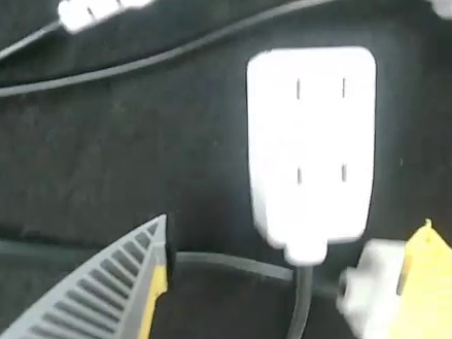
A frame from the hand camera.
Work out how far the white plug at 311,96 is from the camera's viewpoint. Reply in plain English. It's roughly 115mm from the lens.
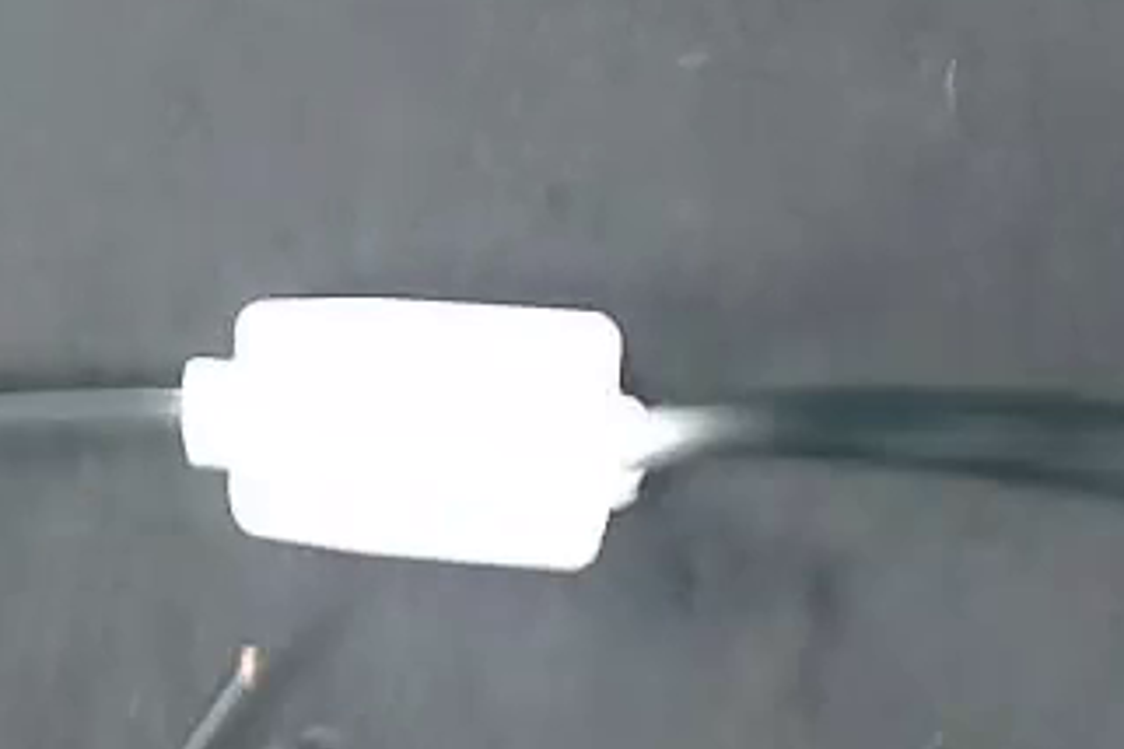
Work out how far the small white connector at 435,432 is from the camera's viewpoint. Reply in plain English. It's roughly 197mm from the lens.
